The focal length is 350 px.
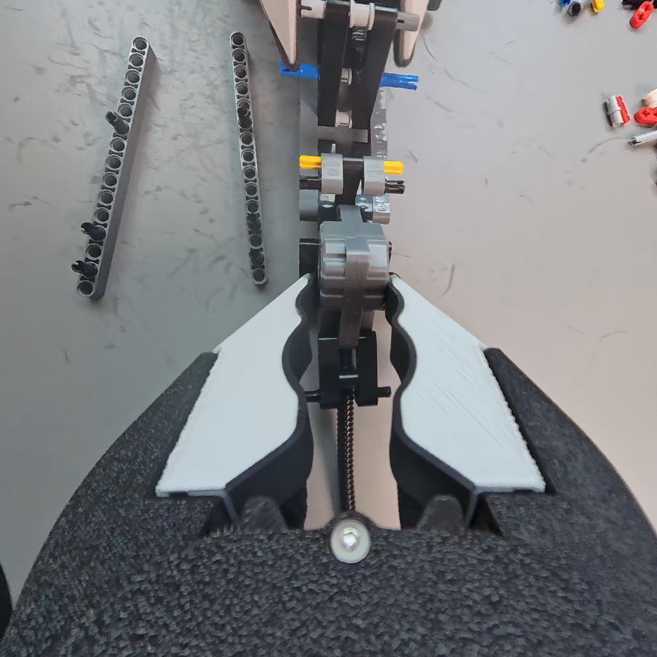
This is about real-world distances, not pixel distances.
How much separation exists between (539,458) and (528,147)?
18.3cm

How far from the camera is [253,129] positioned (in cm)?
16.9

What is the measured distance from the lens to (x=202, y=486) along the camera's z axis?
0.07 meters

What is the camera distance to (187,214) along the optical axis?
16.8 centimetres

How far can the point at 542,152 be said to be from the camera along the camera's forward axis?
7.16 inches

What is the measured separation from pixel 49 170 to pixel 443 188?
18.5 cm

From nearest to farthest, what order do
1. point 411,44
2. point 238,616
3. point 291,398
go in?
point 238,616, point 291,398, point 411,44

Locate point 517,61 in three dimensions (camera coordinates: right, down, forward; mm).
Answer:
(106, -148, 182)

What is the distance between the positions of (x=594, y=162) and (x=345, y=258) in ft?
0.57

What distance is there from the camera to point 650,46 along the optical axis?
188mm

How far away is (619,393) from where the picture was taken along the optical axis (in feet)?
0.60

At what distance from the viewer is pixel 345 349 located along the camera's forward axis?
140mm

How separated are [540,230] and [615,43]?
0.12m

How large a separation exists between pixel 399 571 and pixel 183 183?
17.4 centimetres

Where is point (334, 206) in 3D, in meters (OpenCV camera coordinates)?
(0.003, -0.048, 0.137)

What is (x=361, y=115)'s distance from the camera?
0.457 feet

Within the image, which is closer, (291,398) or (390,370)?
(291,398)

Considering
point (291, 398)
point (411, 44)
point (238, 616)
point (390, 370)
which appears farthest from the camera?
point (390, 370)

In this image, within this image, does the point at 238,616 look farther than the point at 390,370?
No

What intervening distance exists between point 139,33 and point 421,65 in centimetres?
13.9

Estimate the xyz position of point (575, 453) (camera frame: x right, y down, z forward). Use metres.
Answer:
(0.048, 0.024, 0.066)

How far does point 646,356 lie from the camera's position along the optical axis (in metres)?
0.18
